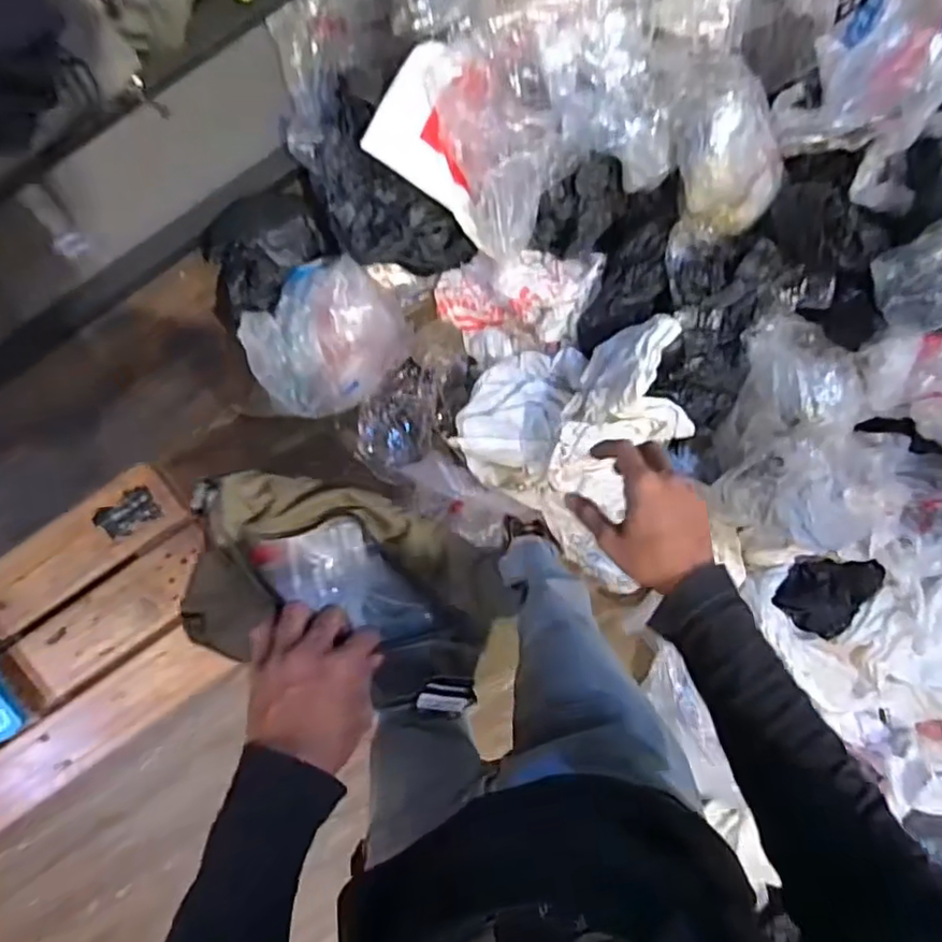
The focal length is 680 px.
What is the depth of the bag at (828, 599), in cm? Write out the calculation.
Edges: (775, 591), (880, 591)
True size ≈ 18.8 cm
Size in the image = 880 - 775 = 105 px
Depth = focal length · true size / size in the image = 680 · 18.8 / 105 = 121.8 cm
